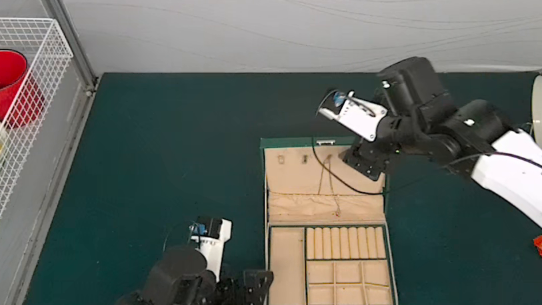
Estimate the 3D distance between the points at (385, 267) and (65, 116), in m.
0.836
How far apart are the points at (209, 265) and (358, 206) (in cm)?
36.4
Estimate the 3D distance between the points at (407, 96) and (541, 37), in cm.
76.8
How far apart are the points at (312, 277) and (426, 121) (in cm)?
41.2
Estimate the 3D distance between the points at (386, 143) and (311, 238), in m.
0.311
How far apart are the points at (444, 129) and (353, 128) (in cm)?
16.6
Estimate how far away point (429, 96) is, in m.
0.590
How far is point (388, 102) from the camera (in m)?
0.623
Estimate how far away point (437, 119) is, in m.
0.594
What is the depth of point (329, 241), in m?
0.893
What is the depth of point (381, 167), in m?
0.709
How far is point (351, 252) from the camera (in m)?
0.881
